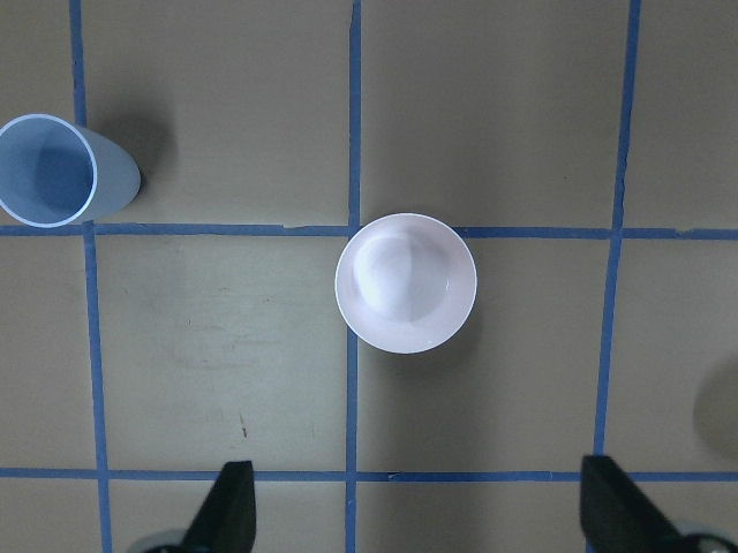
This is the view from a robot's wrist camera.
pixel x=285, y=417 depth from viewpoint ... 0.51 metres
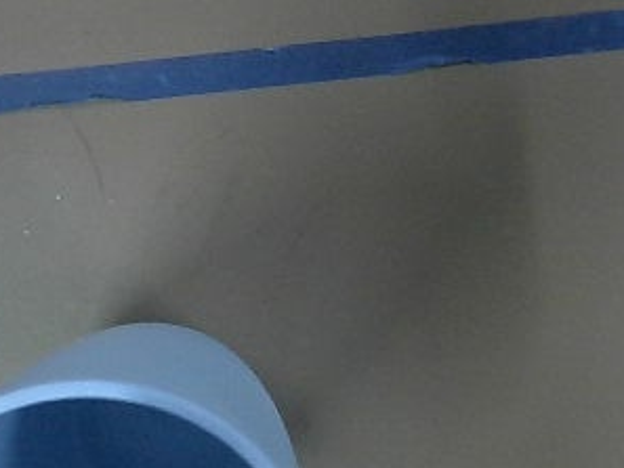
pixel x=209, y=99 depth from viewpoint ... 0.25 metres
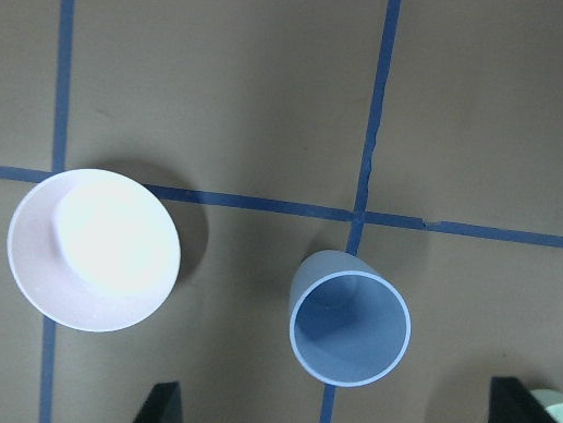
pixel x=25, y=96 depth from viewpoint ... 0.39 metres
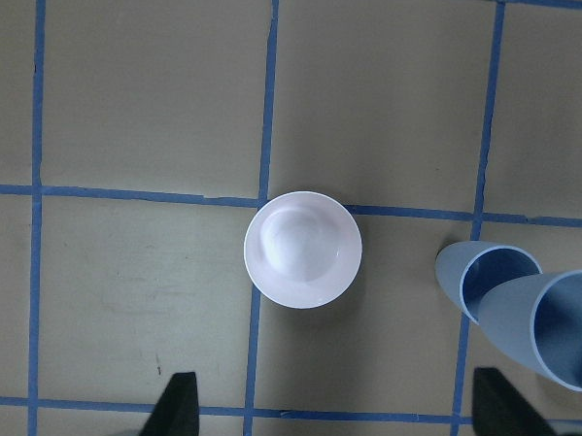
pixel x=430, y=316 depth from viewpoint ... 0.51 metres
